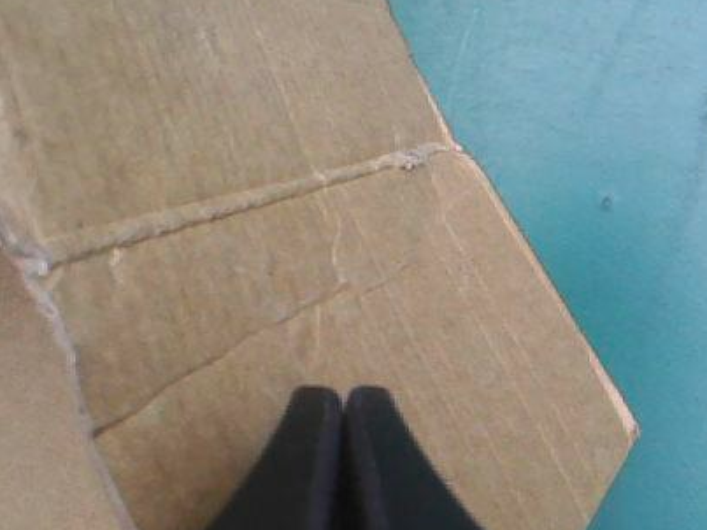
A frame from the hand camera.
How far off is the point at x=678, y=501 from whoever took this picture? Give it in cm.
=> 25.4 centimeters
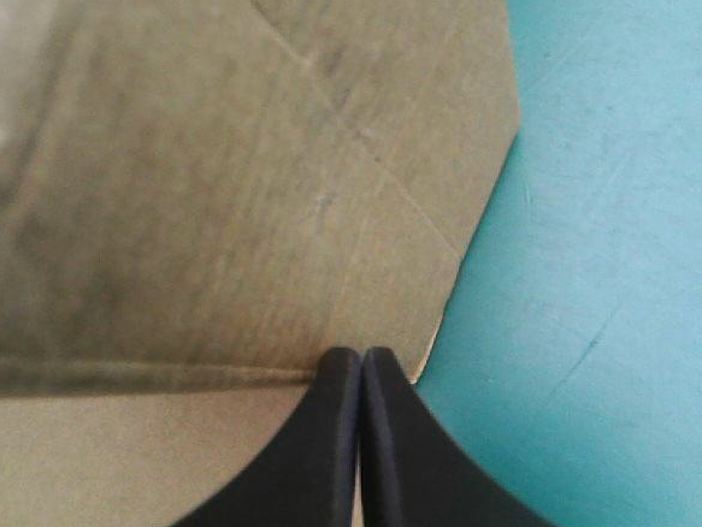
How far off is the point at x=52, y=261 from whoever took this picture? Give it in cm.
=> 6.4 centimeters
